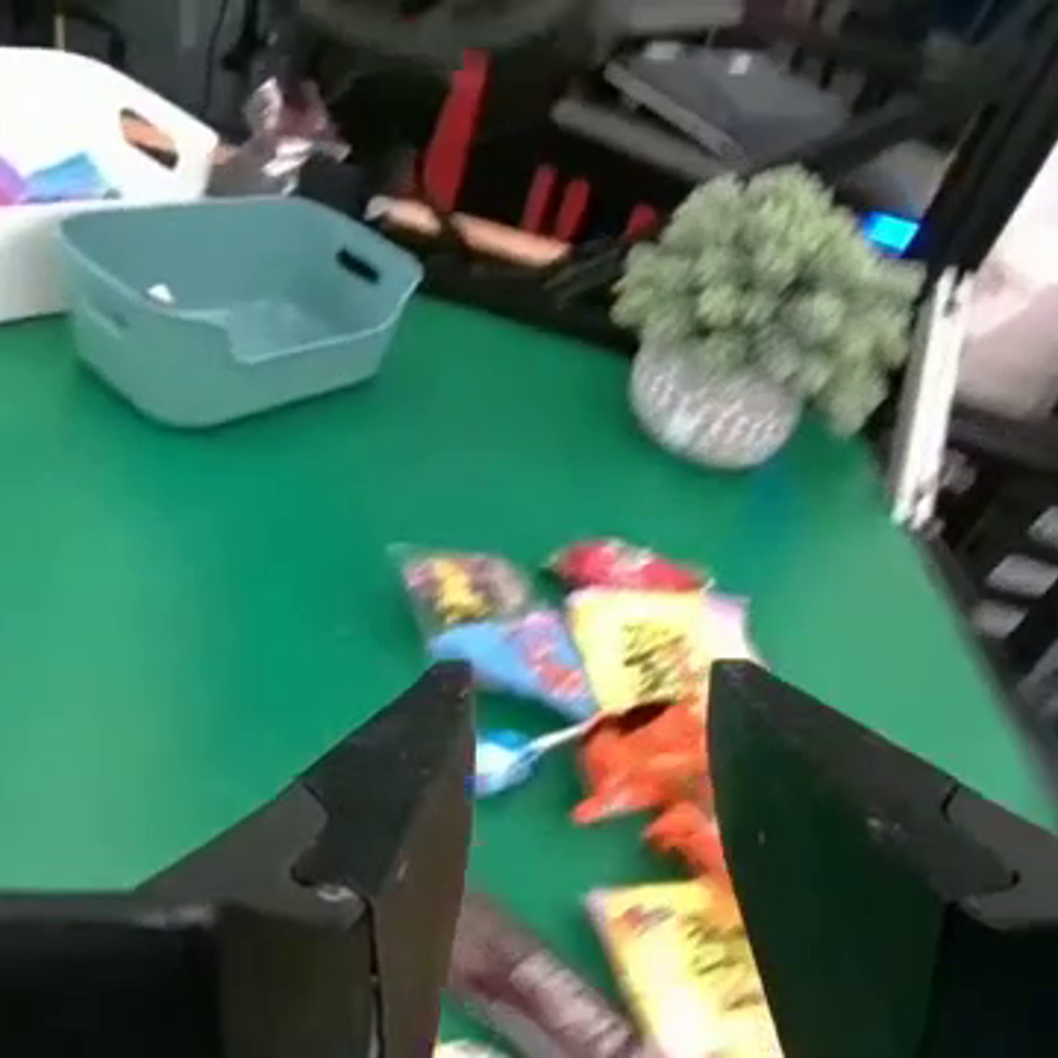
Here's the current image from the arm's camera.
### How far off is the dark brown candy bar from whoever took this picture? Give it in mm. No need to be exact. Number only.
242

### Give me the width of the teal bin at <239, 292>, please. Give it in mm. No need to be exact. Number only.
159

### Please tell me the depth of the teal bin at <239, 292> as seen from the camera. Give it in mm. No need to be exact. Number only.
492

